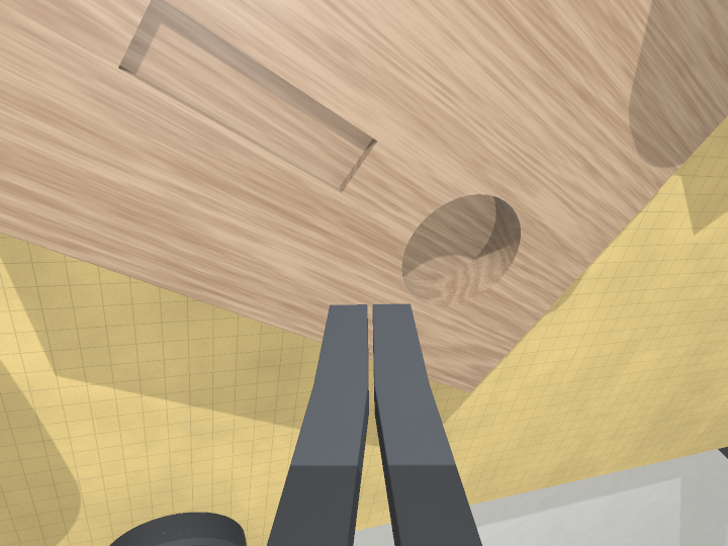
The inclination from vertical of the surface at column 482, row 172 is 90 deg.
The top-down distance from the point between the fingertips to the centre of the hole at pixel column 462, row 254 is 61 mm.
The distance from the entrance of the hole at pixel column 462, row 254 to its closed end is 18 mm.
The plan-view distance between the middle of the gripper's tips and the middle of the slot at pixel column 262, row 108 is 31 mm.
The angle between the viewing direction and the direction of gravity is 39 deg.
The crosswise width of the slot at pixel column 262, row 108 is 19 mm.
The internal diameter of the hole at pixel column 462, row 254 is 47 mm.
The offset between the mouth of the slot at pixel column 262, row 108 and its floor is 3 mm.
